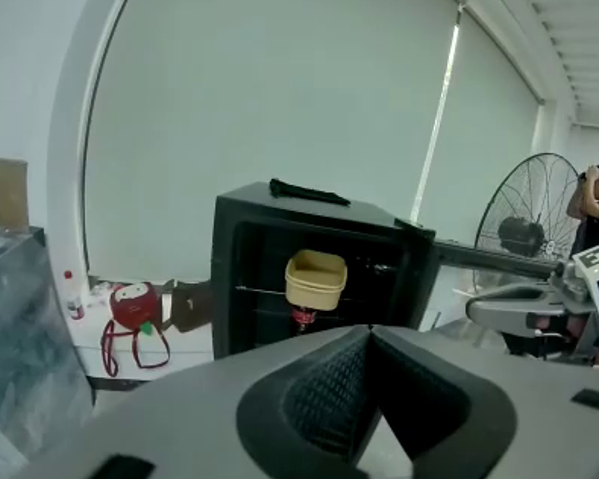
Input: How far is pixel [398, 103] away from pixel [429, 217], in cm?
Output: 81.7 cm
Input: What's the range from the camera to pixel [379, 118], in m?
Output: 1.103 m
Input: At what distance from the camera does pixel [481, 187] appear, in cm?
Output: 149.9 cm
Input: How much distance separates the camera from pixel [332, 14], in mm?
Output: 840 mm
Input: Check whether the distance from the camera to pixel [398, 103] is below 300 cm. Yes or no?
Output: Yes
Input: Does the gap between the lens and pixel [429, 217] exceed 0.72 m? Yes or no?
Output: Yes
